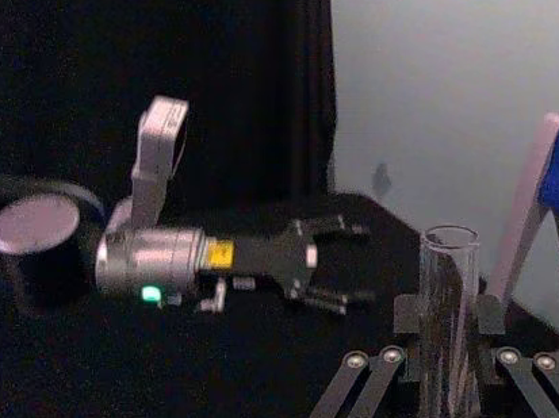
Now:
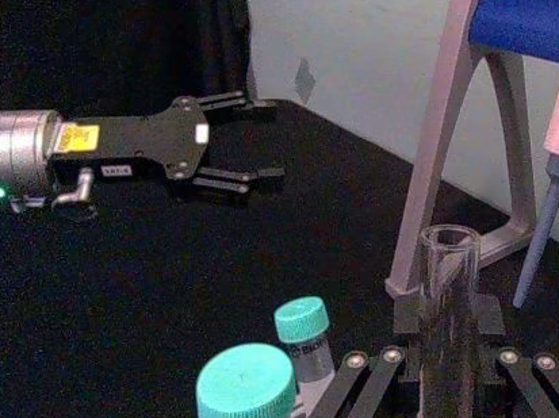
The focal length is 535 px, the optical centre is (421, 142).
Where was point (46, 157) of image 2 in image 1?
[195, 270]
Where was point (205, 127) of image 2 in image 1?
[314, 251]
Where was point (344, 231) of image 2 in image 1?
hidden
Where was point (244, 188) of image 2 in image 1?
[343, 310]
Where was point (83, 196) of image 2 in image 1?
[219, 306]
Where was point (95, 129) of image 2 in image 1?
[230, 246]
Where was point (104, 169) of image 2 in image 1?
[235, 282]
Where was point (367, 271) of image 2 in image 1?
hidden
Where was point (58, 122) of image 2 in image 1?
[203, 239]
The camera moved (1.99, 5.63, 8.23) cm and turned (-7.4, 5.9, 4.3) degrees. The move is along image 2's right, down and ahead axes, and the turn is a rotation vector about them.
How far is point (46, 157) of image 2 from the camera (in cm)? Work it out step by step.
In image 1: (195, 270)
Lens distortion: small
Corrected for the turn = (195, 270) rotated by (7.4, -5.9, -4.3) degrees = (142, 222)
Disparity in x = 142 - 46 = 96 px
Pixels from centre = 142 - 421 = -279 px
Depth = (focal length · move right - pixels from centre · move ahead) / disparity = (535 · 1.99 - (-279) · 8.23) / 96 = (1064.65 - (-2296.17)) / 96 = 3360.82 / 96 = 35.0 cm
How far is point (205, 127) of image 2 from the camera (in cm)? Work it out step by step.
In image 1: (314, 251)
Lens distortion: small
Corrected for the turn = (314, 251) rotated by (7.4, -5.9, -4.3) degrees = (264, 192)
Disparity in y = 192 - 127 = 65 px
Pixels from centre = 192 - 142 = 50 px
Depth = (focal length · move down - pixels from centre · move ahead) / disparity = (535 · 5.63 - 50 · 8.23) / 65 = (3012.05 - 411.5) / 65 = 2600.55 / 65 = 40.0 cm
